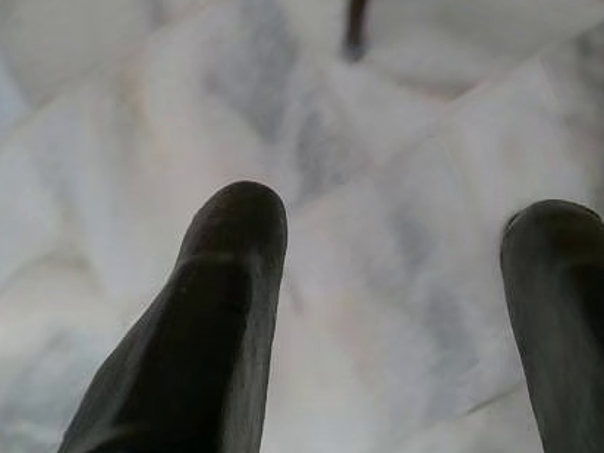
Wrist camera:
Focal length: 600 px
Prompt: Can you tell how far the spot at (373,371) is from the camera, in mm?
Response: About 670 mm.

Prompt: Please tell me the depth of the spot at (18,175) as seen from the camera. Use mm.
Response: About 807 mm.

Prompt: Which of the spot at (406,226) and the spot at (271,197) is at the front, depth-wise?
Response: The spot at (271,197).

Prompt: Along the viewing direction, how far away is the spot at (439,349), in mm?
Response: About 648 mm.

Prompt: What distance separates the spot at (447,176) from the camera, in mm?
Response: About 635 mm.

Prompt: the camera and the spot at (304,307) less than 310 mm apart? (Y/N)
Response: N.

